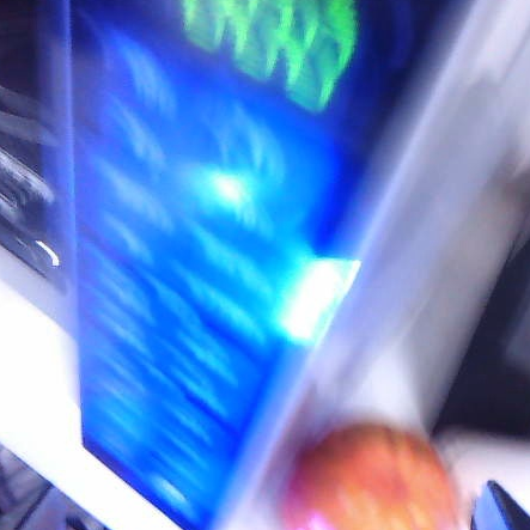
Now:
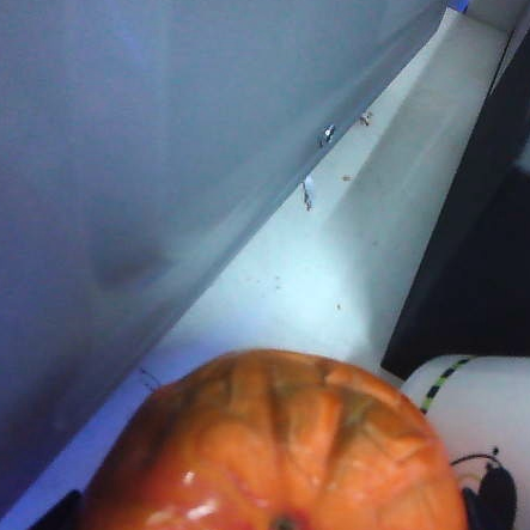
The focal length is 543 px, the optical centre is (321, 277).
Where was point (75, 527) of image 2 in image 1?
on the gripper
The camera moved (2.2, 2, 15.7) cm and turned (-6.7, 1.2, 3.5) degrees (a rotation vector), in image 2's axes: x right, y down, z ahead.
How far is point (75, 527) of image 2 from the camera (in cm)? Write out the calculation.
Match in image 1: it moves with the camera, so can't triangulate
Depth ~ 8.2 cm
